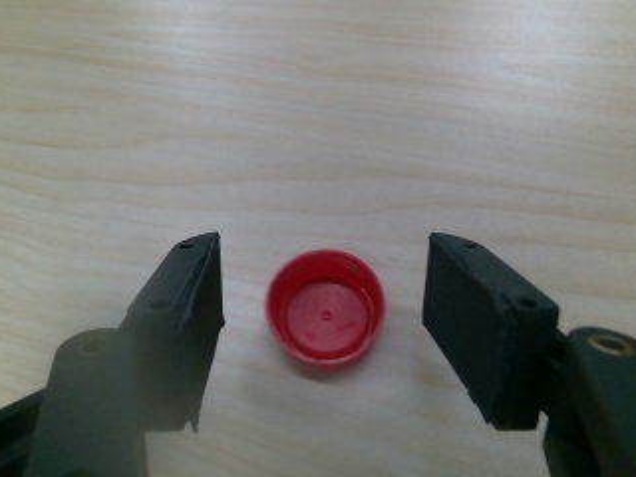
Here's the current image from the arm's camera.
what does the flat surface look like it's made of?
light wood or wood-effect laminate
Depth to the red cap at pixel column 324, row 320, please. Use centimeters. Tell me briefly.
Roughly 12.8 cm.
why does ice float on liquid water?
Ice is less dense than liquid water because water expands as it freezes.
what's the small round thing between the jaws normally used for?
closing a bottle
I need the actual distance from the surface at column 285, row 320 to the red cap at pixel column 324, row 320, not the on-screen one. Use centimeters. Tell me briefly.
Best guess: 1.2 cm.
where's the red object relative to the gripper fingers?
The red object is on the surface between the two dark gripper fingers.
